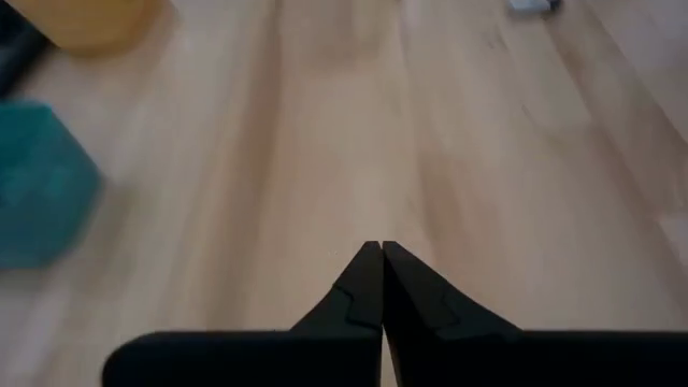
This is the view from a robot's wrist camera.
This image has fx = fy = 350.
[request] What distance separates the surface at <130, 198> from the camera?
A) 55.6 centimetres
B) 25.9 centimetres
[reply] B
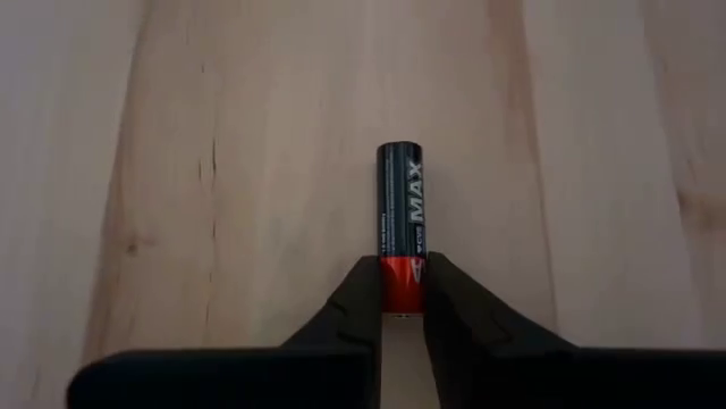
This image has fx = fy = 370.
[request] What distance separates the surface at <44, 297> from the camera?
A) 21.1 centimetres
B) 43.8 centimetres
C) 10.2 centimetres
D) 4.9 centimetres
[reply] C
